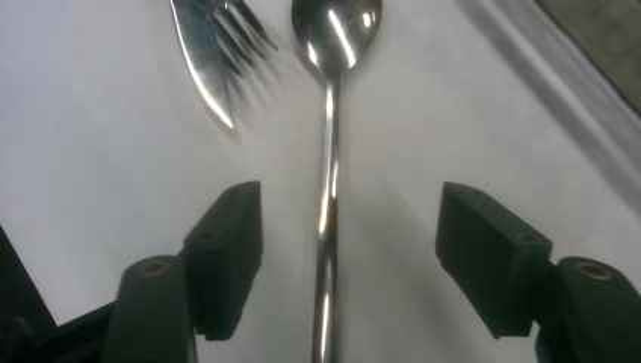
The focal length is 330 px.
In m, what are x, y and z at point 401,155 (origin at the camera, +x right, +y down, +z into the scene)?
(0.033, -0.011, 0.133)

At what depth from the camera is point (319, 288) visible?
0.131m

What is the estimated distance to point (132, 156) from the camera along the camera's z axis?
0.140 m

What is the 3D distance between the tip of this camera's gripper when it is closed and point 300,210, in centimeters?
2.7

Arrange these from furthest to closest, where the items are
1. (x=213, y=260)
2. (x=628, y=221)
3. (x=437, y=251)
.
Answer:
(x=628, y=221), (x=437, y=251), (x=213, y=260)

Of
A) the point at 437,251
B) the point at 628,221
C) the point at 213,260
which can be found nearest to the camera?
the point at 213,260

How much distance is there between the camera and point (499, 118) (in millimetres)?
131

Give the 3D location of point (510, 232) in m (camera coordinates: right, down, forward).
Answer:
(0.041, 0.011, 0.069)

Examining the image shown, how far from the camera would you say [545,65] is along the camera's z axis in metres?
0.131

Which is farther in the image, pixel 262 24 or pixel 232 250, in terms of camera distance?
pixel 262 24

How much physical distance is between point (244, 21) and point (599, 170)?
0.511ft

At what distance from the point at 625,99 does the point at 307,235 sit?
5.26 inches

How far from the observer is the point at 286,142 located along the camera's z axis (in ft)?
0.446

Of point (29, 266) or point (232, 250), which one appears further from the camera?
point (29, 266)

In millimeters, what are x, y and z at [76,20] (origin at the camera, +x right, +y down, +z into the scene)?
(-109, -73, 146)

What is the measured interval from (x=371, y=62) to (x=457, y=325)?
111 mm

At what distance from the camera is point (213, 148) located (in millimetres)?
138

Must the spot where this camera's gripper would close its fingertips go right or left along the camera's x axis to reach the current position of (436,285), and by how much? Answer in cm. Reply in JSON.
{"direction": "right", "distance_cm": 3.7}

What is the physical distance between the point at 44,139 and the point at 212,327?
13.3cm

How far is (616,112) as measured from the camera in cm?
12.8

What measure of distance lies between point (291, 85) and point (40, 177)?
0.117 metres

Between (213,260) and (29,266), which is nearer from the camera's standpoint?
(213,260)

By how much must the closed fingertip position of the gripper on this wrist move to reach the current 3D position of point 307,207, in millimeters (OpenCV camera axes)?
(-14, 2, 21)

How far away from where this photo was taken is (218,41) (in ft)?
0.459

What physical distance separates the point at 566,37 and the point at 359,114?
87 millimetres

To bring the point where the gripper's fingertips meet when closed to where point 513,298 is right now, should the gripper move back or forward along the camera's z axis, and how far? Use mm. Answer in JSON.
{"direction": "back", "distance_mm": 44}

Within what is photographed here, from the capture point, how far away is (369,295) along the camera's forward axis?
0.426 feet
